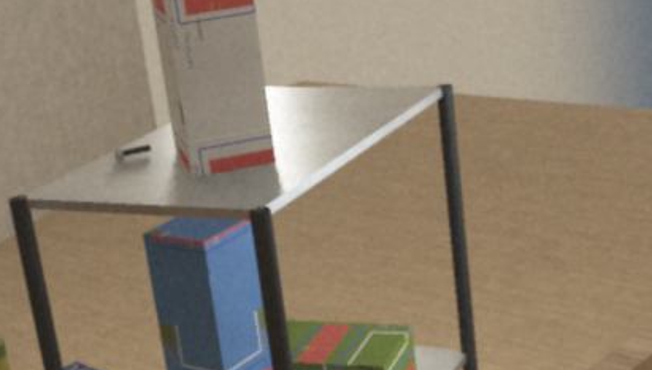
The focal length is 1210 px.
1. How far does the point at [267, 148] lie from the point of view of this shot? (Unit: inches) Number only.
36.3
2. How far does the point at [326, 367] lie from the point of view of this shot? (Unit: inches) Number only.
41.9
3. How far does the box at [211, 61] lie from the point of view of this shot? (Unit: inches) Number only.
35.2
